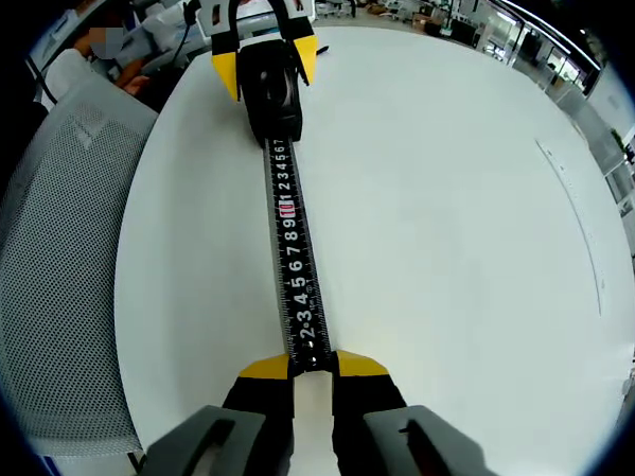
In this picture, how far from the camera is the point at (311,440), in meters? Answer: 0.099 m from the camera.
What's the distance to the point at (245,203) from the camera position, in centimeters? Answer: Looks like 16.5 cm.
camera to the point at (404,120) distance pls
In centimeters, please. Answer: About 19.8 cm.
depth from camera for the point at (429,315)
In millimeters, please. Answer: The camera is 128 mm from the point at (429,315).
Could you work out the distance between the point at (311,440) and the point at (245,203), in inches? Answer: Around 6.9 in.
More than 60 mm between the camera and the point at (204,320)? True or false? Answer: true
